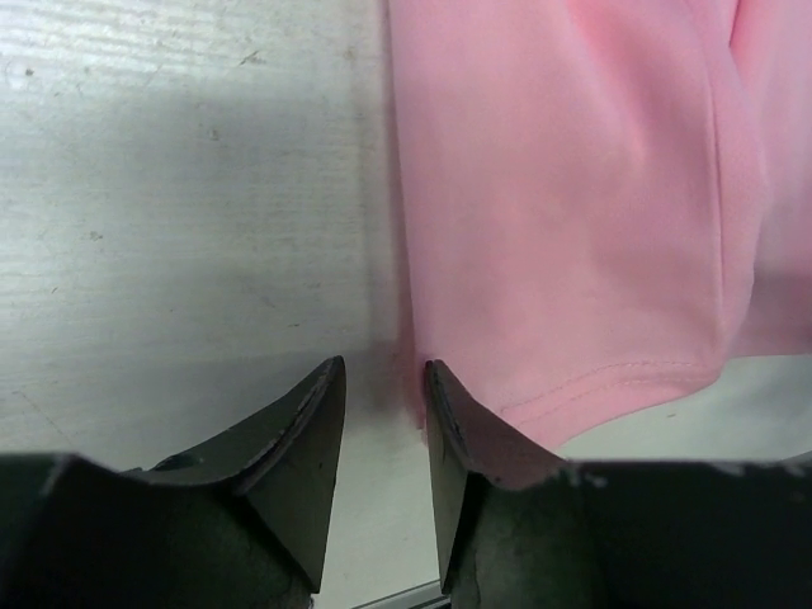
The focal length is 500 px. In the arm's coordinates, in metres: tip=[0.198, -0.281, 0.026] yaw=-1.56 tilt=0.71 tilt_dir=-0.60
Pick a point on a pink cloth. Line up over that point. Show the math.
Pink cloth: pixel (571, 229)
Spot straight below the gripper: (373, 355)
Offset right in the image ≈ 0.072 m
Offset up in the image ≈ 0.036 m
Image right, in the arm's axes = (cos(yaw), sin(yaw)) = (cos(-1.56), sin(-1.56)) = (0.011, -1.000)
Image up, in the arm's axes = (-sin(yaw), cos(yaw)) = (1.000, 0.011)
Move = offset right * image right + offset up * image up = 0.072 * (0.011, -1.000) + 0.036 * (1.000, 0.011) = (0.037, -0.072) m
Goal = tip + move = (0.198, -0.281) + (0.037, -0.072) = (0.235, -0.353) m
Length of the move = sqrt(0.037^2 + (-0.072)^2) = 0.081 m
Lined up already (within 0.02 m)? 0.081 >= 0.02, so no
